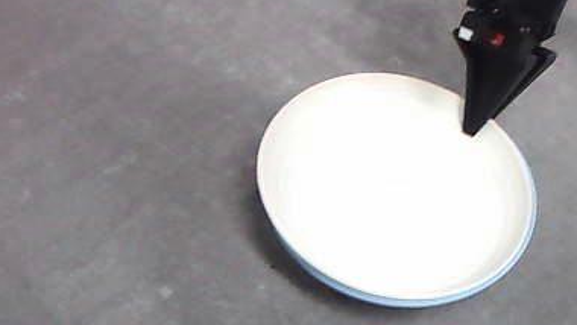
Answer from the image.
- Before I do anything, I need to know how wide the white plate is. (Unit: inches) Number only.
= 8.3
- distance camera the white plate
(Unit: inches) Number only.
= 21.1
